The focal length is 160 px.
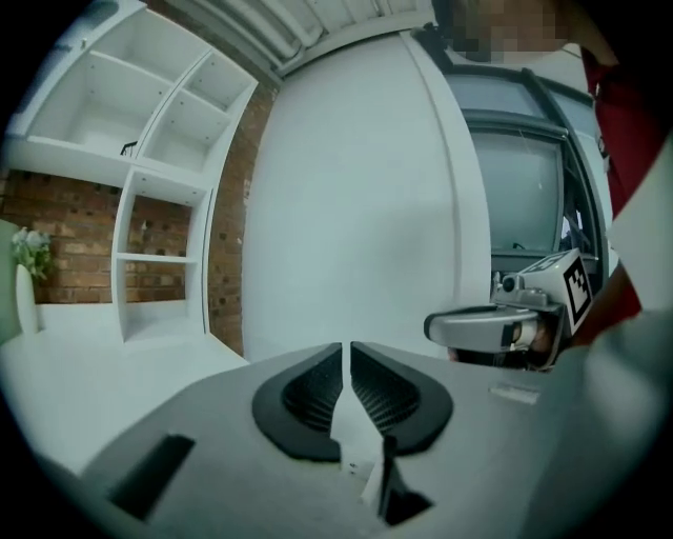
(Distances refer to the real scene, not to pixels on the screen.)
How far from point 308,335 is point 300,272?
275mm

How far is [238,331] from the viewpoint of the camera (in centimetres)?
83.4

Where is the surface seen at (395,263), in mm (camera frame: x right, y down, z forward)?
(185, -17, 500)

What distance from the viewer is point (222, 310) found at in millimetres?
756

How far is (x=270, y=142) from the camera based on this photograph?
2.672ft

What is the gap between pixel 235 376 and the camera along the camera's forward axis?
61 millimetres

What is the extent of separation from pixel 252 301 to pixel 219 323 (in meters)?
0.234

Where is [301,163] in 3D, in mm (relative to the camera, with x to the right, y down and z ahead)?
(-186, -520, 690)

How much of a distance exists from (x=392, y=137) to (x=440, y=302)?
0.631 m

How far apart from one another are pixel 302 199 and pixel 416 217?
0.488 meters

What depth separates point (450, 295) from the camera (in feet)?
1.384

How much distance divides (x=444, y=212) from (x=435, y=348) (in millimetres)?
439

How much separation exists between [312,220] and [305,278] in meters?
0.246

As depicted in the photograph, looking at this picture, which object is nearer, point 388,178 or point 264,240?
point 388,178

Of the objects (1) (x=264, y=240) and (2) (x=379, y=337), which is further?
(1) (x=264, y=240)

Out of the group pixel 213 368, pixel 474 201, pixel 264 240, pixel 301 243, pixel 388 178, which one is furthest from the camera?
pixel 264 240

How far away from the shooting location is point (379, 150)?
0.524 metres

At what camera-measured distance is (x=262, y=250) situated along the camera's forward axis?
78.4 cm

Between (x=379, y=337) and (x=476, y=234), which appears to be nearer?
(x=476, y=234)

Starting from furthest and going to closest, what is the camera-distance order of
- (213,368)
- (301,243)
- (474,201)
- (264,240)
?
1. (264,240)
2. (301,243)
3. (474,201)
4. (213,368)

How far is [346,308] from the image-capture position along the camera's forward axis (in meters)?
0.573

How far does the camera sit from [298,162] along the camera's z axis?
698 mm

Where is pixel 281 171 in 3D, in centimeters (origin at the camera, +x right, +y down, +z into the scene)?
(-31.0, -52.8, 74.9)
